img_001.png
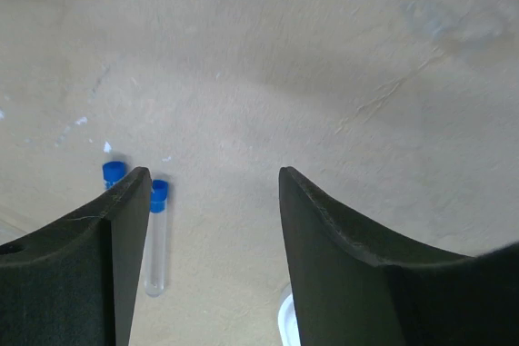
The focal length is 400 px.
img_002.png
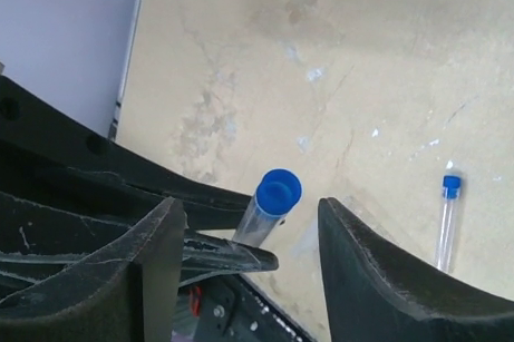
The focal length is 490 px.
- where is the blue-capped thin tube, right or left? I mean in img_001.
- Left.
